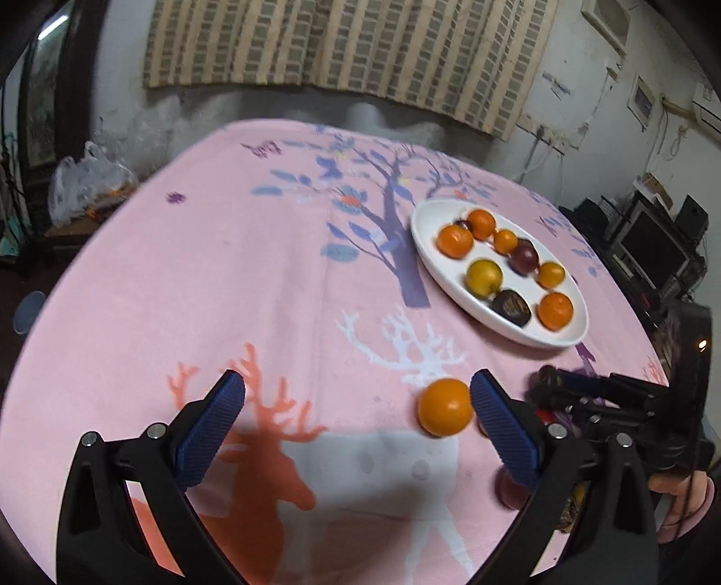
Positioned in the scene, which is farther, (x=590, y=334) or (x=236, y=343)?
(x=590, y=334)

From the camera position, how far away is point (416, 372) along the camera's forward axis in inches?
7.67

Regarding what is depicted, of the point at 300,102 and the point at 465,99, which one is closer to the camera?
the point at 465,99

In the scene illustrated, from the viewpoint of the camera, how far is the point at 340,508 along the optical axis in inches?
4.70

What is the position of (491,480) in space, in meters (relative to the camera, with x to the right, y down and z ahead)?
(0.093, 0.127, 0.144)

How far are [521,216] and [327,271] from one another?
47.3cm

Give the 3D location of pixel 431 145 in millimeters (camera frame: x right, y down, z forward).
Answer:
(299, -604, 959)

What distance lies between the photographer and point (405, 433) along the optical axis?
0.16 metres

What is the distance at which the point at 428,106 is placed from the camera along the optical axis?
2.631 ft

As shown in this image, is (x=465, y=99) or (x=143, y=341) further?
(x=465, y=99)

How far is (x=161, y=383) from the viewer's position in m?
0.14

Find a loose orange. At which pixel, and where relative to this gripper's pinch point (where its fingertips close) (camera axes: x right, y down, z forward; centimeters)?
[445,407], offset (5.3, 3.1, 1.9)

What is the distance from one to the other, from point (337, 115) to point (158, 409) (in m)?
1.04

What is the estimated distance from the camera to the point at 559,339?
24.0cm

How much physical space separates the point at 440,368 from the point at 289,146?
0.42 m

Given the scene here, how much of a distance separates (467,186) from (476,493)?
52.3 cm

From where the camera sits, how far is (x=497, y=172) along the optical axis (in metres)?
1.03

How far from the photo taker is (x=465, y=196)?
0.45m

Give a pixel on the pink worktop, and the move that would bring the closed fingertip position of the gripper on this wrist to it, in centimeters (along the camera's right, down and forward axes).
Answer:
[225,270], offset (-10.7, -5.6, 7.9)
